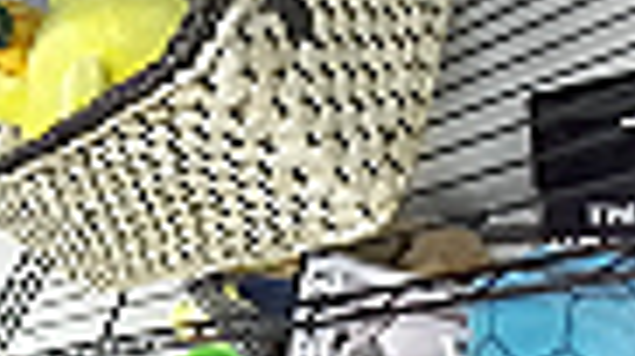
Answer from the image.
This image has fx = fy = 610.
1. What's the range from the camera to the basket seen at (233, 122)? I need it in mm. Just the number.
336
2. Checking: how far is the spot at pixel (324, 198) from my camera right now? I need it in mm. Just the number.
386
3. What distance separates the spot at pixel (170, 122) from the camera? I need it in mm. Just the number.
339
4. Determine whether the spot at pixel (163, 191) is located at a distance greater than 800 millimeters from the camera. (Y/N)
N.
